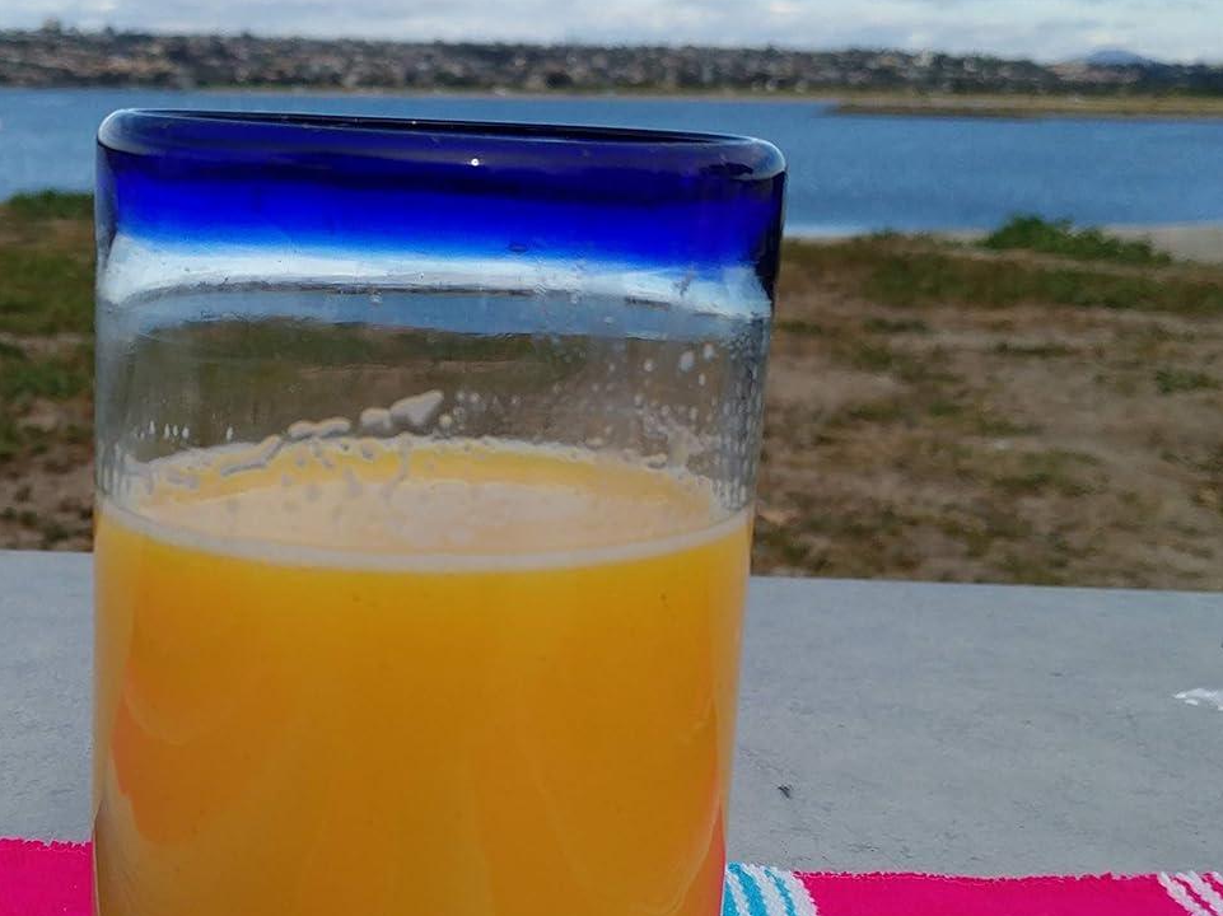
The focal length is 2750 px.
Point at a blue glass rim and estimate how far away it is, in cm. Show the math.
Location: (437, 146)
Edge pixels: (98, 135), (785, 169)
Apparent size = √((785 - 98)² + (169 - 135)²) = 688 px
Physical size ≈ 7.9 cm
Depth = focal length · physical size / apparent size = 2750 · 7.9 / 688 = 31.6 cm
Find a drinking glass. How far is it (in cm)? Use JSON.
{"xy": [418, 704], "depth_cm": 32.8}
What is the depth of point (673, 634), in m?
0.342
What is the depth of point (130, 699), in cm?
35.3
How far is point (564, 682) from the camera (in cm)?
33.2
